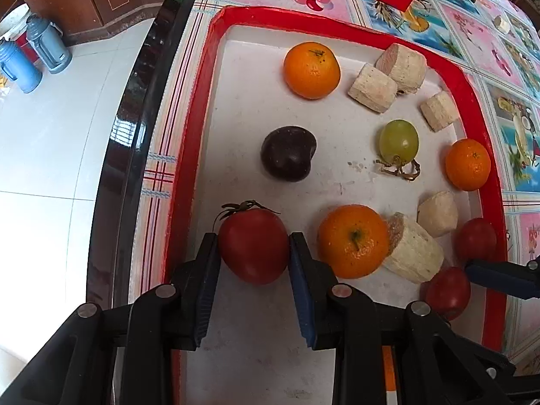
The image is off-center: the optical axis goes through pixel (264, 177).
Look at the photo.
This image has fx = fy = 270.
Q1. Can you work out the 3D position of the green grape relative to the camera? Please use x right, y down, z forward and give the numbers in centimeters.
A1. (8.2, -1.7, 13.5)

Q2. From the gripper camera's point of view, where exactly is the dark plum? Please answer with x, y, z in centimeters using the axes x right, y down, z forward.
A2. (1.7, -0.9, 12.5)

